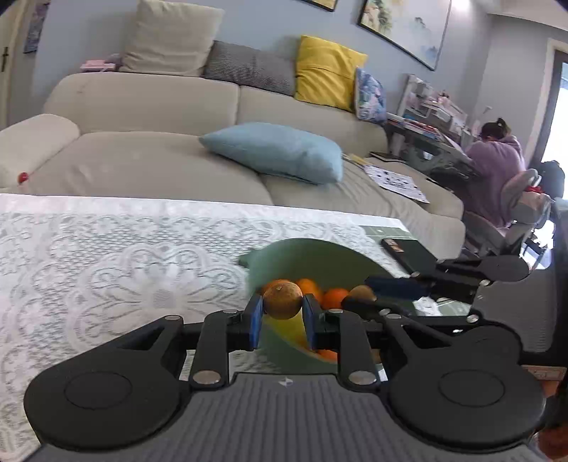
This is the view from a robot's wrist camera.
Measured from the camera, the tablecloth at pixel x=107, y=267 is 0.306 metres away.
Measured from the camera, the beige sofa at pixel x=160, y=149 is 0.720 metres away.
Measured from the camera, the person at pixel x=497, y=164 is 1.087 metres away.
Measured from the camera, the green bowl at pixel x=302, y=256 is 0.345 metres away.
Measured from the camera, the brownish-orange round fruit at pixel x=283, y=300 is 0.154 metres away.
